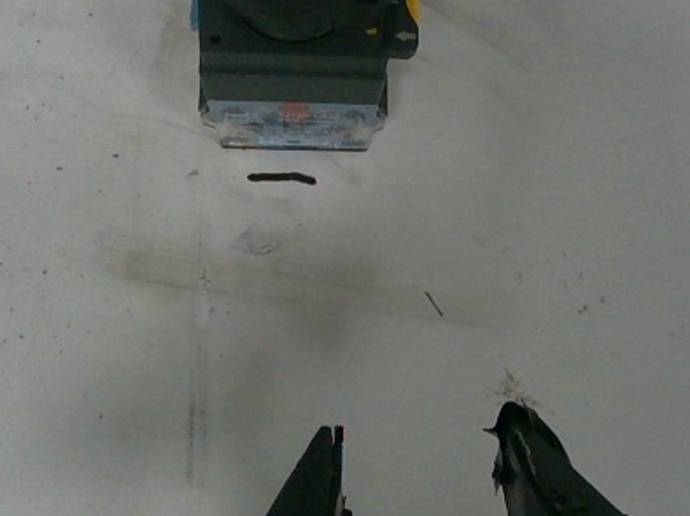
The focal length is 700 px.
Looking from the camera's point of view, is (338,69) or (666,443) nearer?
(338,69)

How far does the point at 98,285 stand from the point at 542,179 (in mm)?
96

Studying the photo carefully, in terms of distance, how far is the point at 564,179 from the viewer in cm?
15.2

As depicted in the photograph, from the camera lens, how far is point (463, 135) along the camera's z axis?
153 mm

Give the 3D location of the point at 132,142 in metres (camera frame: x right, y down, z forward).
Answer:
(-0.045, -0.024, 0.148)

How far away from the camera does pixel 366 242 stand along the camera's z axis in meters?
0.147

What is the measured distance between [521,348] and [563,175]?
3.9 cm

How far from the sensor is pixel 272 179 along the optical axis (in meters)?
0.148

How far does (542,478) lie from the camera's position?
0.084 metres

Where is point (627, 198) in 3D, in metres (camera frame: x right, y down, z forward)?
(0.061, -0.013, 0.152)

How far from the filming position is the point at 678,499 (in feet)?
0.464

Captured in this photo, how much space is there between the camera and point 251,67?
0.115 metres

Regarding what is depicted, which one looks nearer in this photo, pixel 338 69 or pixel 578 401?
pixel 338 69

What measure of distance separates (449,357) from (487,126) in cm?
5.1

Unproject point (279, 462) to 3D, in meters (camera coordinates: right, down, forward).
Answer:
(-0.013, 0.041, 0.137)

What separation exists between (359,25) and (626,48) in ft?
0.261

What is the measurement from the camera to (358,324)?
144 mm

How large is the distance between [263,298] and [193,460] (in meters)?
0.035

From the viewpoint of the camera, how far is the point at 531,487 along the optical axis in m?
0.085

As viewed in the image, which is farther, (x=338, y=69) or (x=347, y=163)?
(x=347, y=163)

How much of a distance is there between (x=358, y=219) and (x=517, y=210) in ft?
0.112
